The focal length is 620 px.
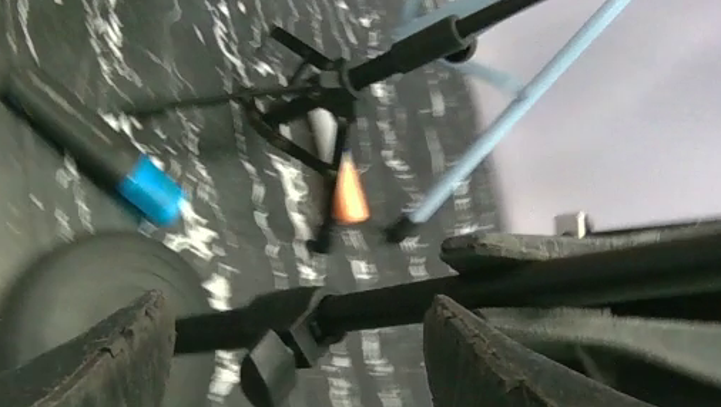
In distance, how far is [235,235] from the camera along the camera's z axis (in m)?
0.383

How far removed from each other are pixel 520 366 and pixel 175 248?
0.276 m

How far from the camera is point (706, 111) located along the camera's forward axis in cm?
69.7

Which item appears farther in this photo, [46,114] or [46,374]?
[46,114]

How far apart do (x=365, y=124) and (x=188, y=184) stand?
0.225 m

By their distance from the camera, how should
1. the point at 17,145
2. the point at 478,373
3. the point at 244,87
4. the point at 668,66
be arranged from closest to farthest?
1. the point at 478,373
2. the point at 17,145
3. the point at 244,87
4. the point at 668,66

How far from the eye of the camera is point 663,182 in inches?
28.40

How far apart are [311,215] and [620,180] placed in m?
0.450

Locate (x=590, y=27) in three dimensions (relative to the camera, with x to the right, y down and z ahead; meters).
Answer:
(0.167, -0.129, 0.473)

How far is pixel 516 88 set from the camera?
492 mm

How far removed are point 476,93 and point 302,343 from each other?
0.663m

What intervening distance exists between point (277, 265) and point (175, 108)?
4.71 inches

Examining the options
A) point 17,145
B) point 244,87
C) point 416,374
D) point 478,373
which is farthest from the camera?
point 416,374

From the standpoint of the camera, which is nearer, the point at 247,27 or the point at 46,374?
the point at 46,374

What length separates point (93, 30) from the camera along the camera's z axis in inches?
13.18

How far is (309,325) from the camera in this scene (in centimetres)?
18.5

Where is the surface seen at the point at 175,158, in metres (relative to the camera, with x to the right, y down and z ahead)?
(-0.110, -0.027, 0.360)

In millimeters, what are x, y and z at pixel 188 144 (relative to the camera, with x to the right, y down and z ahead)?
(-106, -36, 372)

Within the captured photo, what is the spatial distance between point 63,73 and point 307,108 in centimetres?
14.3

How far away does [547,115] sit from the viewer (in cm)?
79.3

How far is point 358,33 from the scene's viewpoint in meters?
0.587

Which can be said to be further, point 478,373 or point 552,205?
point 552,205

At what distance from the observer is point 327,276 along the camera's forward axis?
44.8 centimetres
